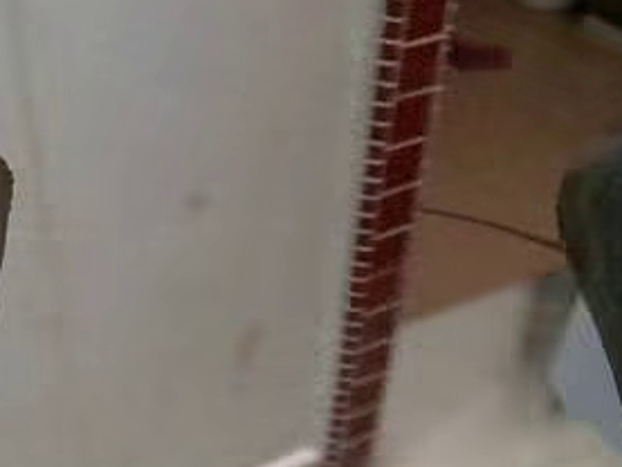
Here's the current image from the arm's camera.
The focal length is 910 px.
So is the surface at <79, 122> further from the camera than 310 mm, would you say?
yes

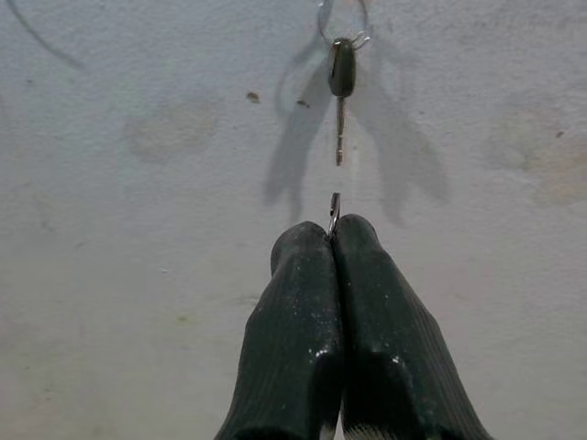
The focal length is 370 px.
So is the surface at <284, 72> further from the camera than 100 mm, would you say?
yes

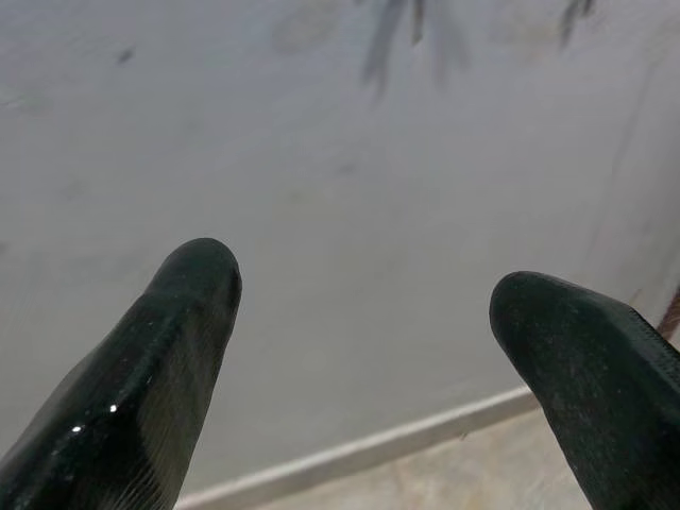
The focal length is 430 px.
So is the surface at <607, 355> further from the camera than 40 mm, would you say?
yes

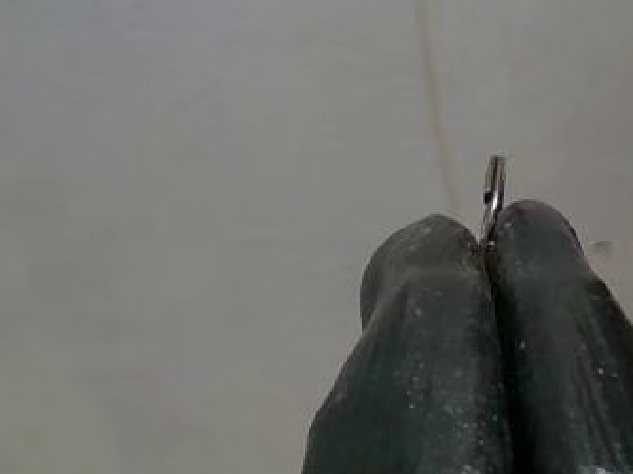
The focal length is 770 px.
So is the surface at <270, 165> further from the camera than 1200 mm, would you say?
no

